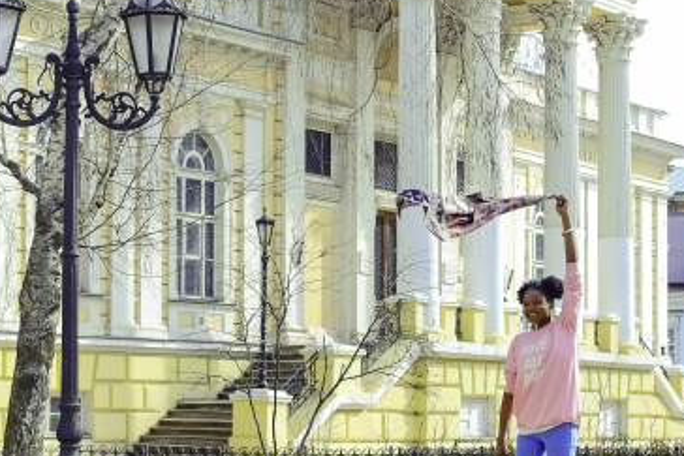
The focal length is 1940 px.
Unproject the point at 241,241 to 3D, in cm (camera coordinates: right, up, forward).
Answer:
(-185, -24, 3575)

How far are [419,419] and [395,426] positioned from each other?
2.44 ft

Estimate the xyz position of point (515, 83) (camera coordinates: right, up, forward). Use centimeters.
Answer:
(388, 324, 4399)

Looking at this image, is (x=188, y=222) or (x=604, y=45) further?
(x=604, y=45)

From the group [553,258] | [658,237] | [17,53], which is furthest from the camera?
[658,237]

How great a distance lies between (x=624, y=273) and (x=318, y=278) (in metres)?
7.27

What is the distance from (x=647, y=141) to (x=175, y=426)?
2404 cm

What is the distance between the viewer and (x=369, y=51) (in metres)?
39.9

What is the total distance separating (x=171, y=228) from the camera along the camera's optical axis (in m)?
32.3

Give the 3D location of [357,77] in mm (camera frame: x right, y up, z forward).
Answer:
(318, 3045, 39610)

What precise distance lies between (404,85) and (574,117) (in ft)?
18.1

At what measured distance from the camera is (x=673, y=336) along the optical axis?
215 feet

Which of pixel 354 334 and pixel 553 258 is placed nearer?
pixel 354 334

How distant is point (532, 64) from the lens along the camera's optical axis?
43.2 m

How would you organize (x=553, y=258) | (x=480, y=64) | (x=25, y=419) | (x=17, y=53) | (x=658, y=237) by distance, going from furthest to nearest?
(x=658, y=237)
(x=553, y=258)
(x=480, y=64)
(x=17, y=53)
(x=25, y=419)

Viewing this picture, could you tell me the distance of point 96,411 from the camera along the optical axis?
106 ft

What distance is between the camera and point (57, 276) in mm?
21598

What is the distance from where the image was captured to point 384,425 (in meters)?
33.2

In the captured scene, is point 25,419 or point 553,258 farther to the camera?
point 553,258

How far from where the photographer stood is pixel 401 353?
112ft

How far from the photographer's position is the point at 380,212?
132 feet

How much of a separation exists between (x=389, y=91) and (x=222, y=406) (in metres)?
10.0

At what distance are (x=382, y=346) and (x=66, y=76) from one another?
2001 centimetres
